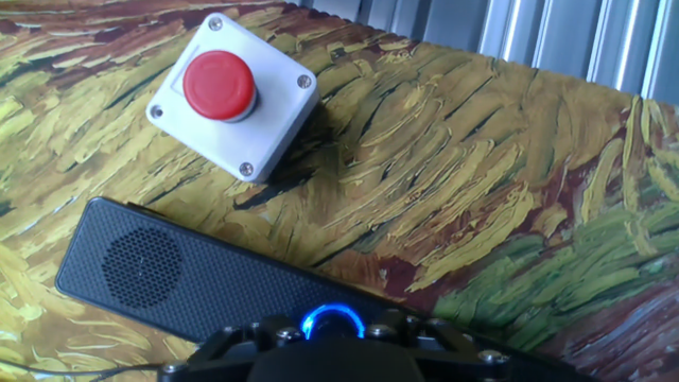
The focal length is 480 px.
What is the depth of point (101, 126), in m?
0.325
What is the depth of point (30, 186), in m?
0.324
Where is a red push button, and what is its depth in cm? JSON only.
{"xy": [220, 90], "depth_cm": 22.9}
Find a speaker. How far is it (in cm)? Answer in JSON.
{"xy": [156, 272], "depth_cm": 27.0}
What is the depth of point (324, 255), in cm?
32.2
